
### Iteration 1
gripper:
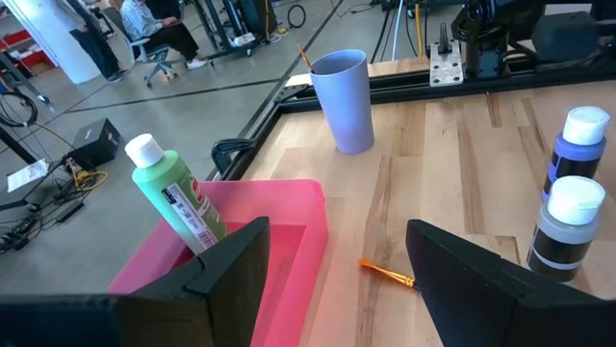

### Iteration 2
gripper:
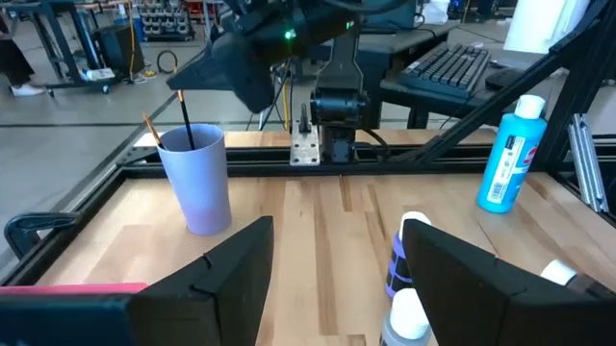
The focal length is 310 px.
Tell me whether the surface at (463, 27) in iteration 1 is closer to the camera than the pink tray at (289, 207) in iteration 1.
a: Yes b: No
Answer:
b
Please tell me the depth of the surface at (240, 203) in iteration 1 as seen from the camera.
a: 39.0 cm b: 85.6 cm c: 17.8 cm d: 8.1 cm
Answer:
a
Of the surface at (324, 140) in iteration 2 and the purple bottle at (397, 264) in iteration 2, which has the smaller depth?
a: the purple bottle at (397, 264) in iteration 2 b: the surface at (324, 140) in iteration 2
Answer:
a
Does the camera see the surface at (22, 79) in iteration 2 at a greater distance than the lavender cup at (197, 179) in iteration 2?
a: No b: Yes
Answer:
b
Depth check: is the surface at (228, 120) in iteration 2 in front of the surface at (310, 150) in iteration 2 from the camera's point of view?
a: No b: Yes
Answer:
a
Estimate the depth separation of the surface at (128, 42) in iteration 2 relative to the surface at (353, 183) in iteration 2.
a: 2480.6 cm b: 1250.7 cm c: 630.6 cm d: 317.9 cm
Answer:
d
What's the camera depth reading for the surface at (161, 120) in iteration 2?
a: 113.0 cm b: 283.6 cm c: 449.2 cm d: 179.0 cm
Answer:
b
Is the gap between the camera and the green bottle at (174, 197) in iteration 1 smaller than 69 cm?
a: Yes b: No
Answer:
a
